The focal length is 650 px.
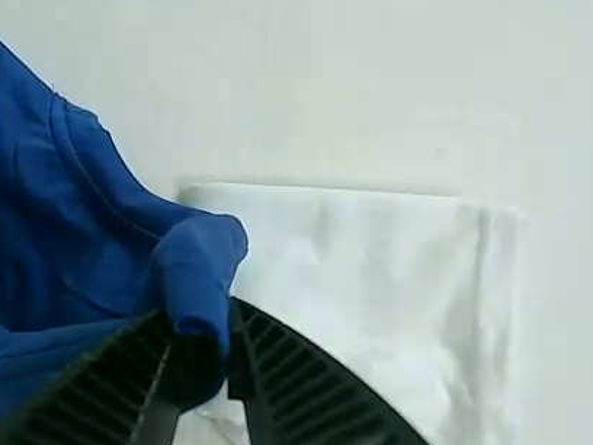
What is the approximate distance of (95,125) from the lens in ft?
0.961

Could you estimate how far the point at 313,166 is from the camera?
1.109 ft

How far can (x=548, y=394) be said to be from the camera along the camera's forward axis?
1.143 feet

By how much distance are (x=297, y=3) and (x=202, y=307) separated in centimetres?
26.9

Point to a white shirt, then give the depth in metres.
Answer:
[385,284], 0.315 metres

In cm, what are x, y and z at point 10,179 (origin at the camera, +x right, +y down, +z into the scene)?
(-11.5, -1.7, 25.7)

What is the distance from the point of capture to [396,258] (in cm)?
31.9

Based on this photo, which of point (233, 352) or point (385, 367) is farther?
point (385, 367)

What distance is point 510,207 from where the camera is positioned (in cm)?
33.5

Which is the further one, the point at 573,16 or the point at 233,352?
the point at 573,16

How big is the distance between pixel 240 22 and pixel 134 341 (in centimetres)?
26.0

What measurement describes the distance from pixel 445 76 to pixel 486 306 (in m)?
0.135

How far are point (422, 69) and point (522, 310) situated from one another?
14.3 cm

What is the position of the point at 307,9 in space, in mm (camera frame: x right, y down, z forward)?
(6, -117, 361)

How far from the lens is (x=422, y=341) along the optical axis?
0.315 metres

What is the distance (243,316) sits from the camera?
134 millimetres

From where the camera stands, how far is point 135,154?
310 millimetres

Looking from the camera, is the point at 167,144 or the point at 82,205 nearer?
the point at 82,205
